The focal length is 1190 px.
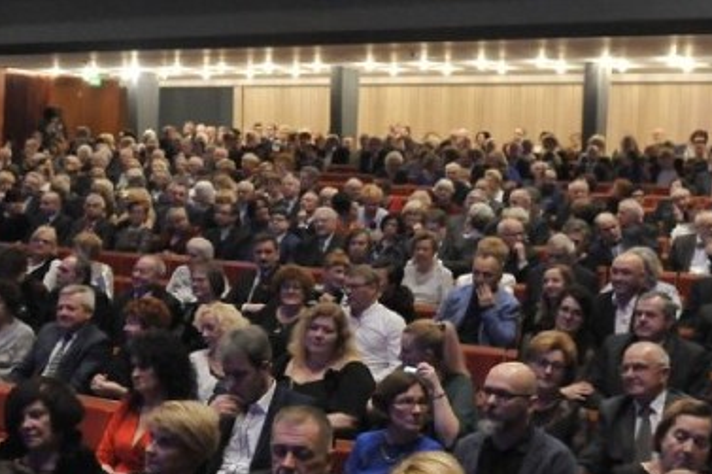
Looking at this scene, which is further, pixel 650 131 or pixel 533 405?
pixel 650 131

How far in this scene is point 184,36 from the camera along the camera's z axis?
37.6 ft

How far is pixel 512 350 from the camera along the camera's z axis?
4.84 meters

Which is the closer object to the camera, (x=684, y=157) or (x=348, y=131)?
(x=684, y=157)

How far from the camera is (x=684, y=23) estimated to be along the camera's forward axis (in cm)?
944

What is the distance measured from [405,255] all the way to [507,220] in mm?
566

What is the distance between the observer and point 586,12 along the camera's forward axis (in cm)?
976

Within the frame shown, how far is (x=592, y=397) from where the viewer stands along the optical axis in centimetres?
397

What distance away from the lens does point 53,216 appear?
7.94 metres

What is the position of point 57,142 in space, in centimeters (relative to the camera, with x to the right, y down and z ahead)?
(-321, -102, 1274)

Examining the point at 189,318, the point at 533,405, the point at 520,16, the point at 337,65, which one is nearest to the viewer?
the point at 533,405

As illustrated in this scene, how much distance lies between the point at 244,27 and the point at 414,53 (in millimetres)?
2050

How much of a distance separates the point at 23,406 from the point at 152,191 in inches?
256

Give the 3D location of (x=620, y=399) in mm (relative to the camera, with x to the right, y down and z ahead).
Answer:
(785, 485, 3565)

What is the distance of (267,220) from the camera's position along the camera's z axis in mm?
7284

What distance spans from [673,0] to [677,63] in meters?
4.28

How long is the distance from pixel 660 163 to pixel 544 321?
5301 mm

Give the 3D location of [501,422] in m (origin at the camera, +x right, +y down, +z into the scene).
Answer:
(0.36, 0.46, 2.97)

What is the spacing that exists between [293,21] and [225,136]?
2.08m

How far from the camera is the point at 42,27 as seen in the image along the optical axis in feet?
40.5

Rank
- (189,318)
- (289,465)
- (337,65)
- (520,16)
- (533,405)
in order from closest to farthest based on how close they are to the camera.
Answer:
(289,465) → (533,405) → (189,318) → (520,16) → (337,65)

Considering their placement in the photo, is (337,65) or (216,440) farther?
(337,65)

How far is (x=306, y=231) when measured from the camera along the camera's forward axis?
6831mm
